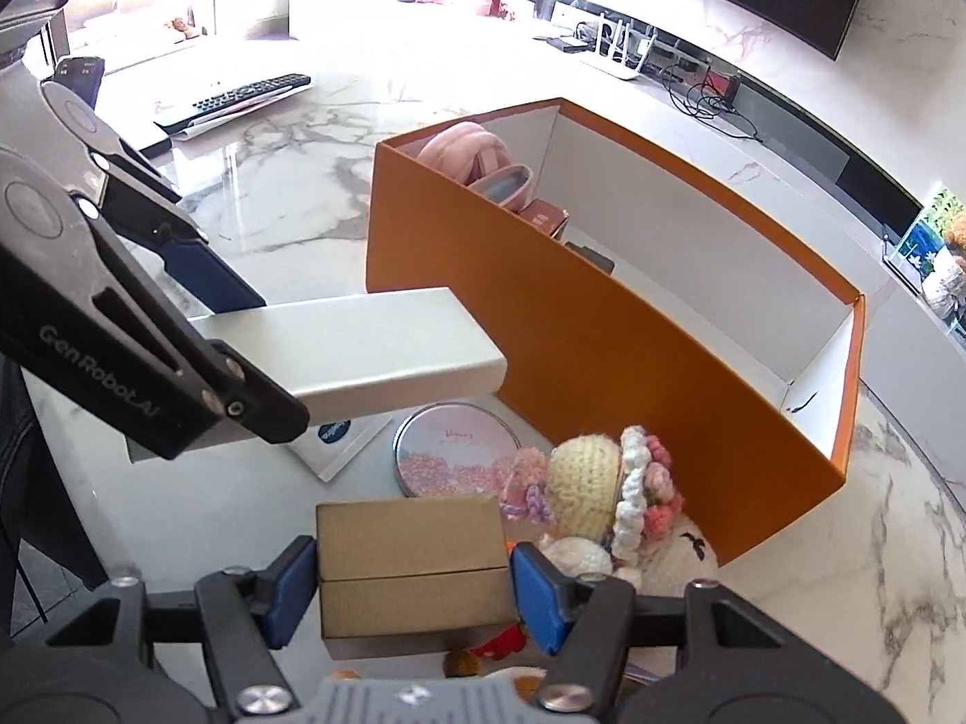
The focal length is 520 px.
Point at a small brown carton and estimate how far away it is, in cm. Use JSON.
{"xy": [411, 575], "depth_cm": 13.6}
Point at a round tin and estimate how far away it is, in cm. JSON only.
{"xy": [450, 448], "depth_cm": 27.6}
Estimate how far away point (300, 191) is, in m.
0.419
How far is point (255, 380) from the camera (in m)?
0.149
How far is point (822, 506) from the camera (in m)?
0.300
